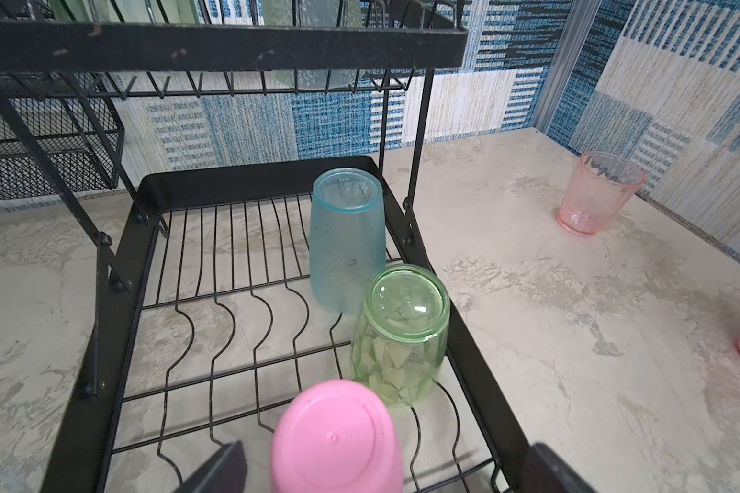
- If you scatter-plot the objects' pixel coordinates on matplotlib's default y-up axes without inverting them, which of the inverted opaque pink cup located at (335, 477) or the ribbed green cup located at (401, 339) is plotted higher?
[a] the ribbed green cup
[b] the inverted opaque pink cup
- [b]
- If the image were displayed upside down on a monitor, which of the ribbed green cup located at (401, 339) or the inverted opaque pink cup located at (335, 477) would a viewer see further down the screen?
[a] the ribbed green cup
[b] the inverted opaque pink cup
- [a]
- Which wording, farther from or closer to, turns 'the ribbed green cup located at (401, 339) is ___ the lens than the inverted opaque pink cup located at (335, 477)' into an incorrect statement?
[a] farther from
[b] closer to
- [b]
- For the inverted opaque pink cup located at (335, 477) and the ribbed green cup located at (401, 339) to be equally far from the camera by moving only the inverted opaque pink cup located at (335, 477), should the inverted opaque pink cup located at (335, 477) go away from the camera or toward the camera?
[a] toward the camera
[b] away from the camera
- [b]
